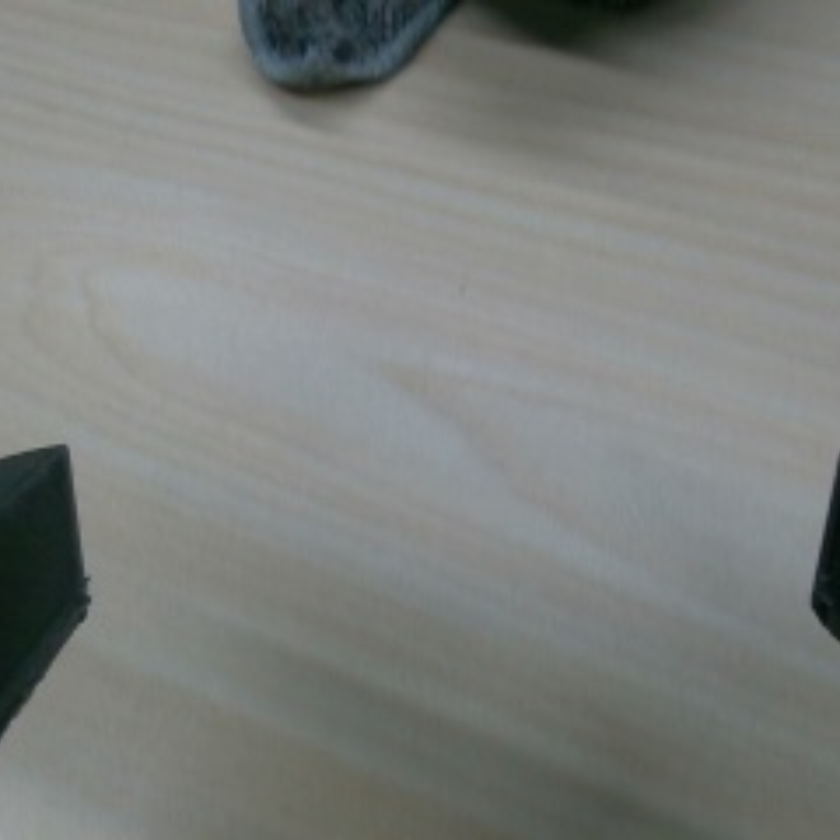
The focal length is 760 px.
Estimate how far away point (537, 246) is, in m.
0.167
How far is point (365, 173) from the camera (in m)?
0.178
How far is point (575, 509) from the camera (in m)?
0.141
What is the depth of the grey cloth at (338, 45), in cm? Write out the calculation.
Actual size ~ 4.5 cm
Endpoints: (246, 45), (425, 45)
Size in the image = 425 - 246 = 179 px
Distance = focal length * actual size / size in the image = 760 * 4.5 / 179 = 19.1 cm
